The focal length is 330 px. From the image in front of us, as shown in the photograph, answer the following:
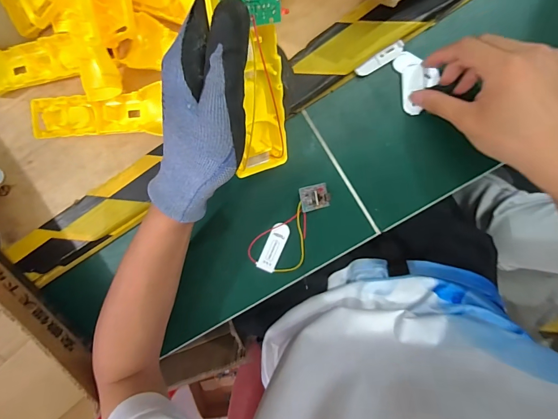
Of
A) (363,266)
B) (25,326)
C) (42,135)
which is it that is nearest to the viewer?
(25,326)

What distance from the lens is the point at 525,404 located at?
11.45 inches

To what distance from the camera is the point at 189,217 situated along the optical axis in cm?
23.5

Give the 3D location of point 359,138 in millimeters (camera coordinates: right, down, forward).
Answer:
(84, -76, 369)

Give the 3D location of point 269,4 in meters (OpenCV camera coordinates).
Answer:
(-0.006, -0.116, 0.189)

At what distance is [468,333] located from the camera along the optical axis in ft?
1.23

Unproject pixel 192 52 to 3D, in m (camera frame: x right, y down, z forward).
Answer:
(-0.051, -0.092, 0.191)

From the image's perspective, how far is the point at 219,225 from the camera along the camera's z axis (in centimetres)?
38.1

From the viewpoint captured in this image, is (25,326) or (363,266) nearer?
(25,326)

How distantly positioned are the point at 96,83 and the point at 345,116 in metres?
0.25

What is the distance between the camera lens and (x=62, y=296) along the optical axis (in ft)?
1.25

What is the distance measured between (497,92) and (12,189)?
498mm

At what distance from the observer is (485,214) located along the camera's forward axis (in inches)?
26.69

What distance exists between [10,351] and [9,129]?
0.28 m

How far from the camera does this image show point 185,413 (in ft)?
3.73

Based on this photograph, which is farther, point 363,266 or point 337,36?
point 363,266

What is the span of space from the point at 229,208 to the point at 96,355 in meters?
0.20

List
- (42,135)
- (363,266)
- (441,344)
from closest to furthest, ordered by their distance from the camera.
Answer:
(42,135), (441,344), (363,266)

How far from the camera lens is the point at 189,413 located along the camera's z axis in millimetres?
1143

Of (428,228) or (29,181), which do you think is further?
(428,228)

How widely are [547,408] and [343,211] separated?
0.740 ft

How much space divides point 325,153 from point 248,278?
0.17 metres

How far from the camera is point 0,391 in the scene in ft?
1.27
